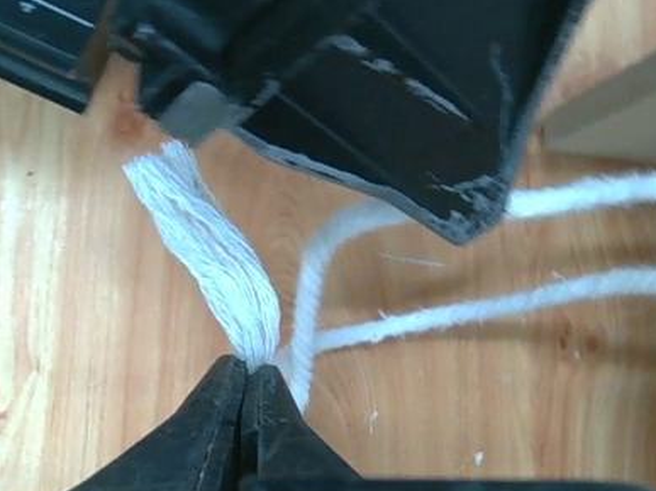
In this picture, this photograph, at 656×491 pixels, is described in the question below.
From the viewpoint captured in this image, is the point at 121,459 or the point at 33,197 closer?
the point at 121,459

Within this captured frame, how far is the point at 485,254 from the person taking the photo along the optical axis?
25.8cm

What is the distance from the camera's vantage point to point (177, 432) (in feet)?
0.327

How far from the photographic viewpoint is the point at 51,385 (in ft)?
0.714

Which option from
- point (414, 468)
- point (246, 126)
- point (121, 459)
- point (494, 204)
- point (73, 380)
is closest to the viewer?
point (121, 459)

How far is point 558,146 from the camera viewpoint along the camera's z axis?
0.259 meters

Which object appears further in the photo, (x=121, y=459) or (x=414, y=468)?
(x=414, y=468)

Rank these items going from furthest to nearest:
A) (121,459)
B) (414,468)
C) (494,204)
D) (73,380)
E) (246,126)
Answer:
(414,468) → (73,380) → (494,204) → (246,126) → (121,459)

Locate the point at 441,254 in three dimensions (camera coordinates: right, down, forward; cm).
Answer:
(3.8, 0.3, 25.4)

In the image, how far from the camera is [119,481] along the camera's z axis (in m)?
0.082

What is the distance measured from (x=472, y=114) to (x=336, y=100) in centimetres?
2.6

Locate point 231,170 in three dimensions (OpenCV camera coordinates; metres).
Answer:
(-0.032, -0.025, 0.240)

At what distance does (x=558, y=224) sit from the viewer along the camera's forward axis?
0.266m

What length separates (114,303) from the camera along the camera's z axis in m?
0.225

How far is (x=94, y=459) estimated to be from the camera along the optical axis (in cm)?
21.8

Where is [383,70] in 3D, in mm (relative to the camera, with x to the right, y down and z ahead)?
(9, -30, 126)

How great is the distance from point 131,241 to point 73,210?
0.020 meters

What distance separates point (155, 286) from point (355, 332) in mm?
67

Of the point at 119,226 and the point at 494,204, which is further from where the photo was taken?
the point at 119,226

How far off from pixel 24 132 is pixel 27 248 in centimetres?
3.7

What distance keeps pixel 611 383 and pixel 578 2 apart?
0.183 metres

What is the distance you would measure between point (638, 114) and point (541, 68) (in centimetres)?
10.7

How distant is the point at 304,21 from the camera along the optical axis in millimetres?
94
